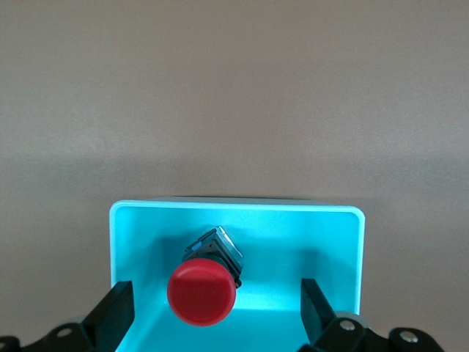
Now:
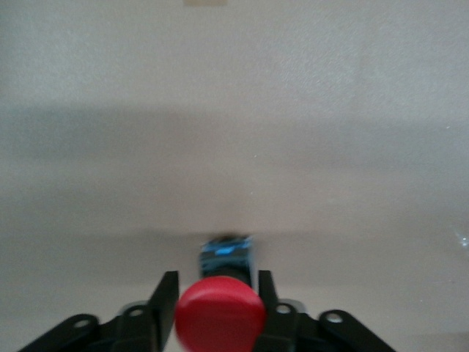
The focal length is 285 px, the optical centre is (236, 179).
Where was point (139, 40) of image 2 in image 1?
[457, 273]
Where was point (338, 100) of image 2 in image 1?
out of view
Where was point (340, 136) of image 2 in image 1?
out of view
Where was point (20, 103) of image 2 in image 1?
[372, 314]
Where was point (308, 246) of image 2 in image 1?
out of view
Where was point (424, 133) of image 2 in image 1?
out of view
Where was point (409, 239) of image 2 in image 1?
out of view
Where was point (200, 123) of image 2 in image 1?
out of view
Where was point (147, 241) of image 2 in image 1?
out of view
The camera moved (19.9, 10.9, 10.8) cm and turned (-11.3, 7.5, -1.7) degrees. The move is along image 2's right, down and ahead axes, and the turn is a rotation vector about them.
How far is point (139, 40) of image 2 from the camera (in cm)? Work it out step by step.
In image 1: (457, 273)
Lens distortion: small
Without the rotation = (457, 273) rotated by (11.3, -7.5, 1.7) degrees = (393, 214)
Disparity in x = 393 - 139 = 254 px
Pixels from centre = 393 - 236 = 157 px
Depth = (focal length * move right - pixels from centre * move ahead) / disparity = (285 * 19.9 - 157 * 10.8) / 254 = (5671.5 - 1695.6) / 254 = 3975.9 / 254 = 15.7 cm
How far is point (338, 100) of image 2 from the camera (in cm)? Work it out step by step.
In image 1: out of view, so can't triangulate
Depth by eye ≈ 17.1 cm
